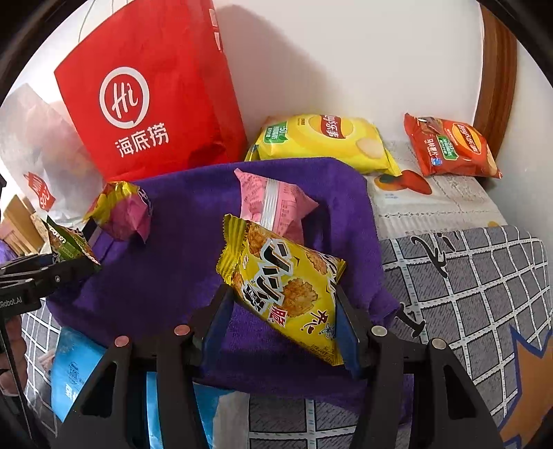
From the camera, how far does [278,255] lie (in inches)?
4.03

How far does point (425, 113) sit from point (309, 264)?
1.196ft

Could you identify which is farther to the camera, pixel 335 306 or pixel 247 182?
pixel 247 182

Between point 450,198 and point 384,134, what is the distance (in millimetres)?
164

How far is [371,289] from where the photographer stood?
0.110 metres

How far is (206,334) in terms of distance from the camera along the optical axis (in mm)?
72

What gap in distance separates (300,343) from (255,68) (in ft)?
1.072

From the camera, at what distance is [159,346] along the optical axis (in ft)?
0.201

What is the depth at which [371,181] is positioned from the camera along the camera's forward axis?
235mm

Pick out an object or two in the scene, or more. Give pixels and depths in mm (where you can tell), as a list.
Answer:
- blue pack (76,370)
- yellow chip bag (325,141): 232 mm
- yellow snack packet (283,290): 100 mm
- orange-red chip bag (449,147): 220 mm
- red paper bag (149,93): 159 mm
- pink packet (272,204): 147 mm

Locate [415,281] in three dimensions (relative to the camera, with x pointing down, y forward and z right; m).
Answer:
(0.037, 0.141, 0.106)

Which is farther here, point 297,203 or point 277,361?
point 297,203

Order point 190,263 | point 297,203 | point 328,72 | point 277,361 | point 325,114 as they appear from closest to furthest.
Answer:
point 277,361 < point 297,203 < point 190,263 < point 328,72 < point 325,114

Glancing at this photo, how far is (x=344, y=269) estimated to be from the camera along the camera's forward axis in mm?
134

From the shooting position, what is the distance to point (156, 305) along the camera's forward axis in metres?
0.154

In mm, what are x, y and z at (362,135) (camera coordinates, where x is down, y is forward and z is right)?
(-129, 240, 106)

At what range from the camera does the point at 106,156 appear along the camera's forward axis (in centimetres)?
21.6

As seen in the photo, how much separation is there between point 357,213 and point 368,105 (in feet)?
0.747
